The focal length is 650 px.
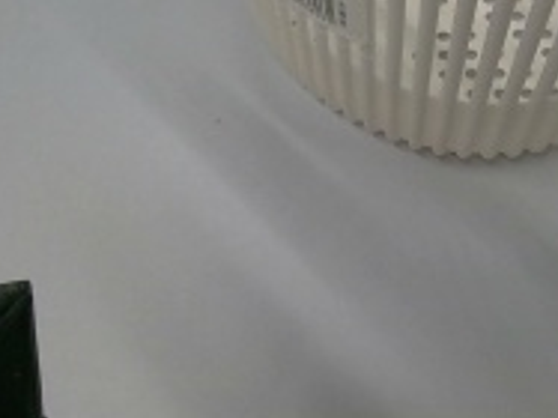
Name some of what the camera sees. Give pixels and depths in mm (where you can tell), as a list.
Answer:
- slatted white basket [514,19]
- desk [19,168]: 223 mm

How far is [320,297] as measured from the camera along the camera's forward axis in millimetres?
186

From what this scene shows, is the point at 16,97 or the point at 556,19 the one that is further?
the point at 16,97

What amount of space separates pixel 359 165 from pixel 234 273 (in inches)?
2.07

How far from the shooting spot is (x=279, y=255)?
195 mm

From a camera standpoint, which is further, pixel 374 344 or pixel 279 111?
pixel 279 111

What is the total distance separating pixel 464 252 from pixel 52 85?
0.516 feet

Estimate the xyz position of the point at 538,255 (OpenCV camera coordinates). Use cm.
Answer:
(7.4, 1.3, 18.5)

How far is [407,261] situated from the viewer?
0.189 meters

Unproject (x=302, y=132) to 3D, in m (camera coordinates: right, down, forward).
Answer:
(0.008, -0.025, 0.216)

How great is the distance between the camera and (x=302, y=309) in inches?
7.27

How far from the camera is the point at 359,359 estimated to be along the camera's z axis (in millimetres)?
175

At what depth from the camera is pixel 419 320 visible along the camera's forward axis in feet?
0.588

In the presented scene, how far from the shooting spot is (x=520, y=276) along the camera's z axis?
183 millimetres

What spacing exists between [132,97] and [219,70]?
32 mm

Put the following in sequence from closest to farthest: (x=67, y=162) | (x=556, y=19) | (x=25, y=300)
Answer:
(x=25, y=300) < (x=556, y=19) < (x=67, y=162)

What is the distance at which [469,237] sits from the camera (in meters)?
0.190

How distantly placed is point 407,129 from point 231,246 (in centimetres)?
6.4
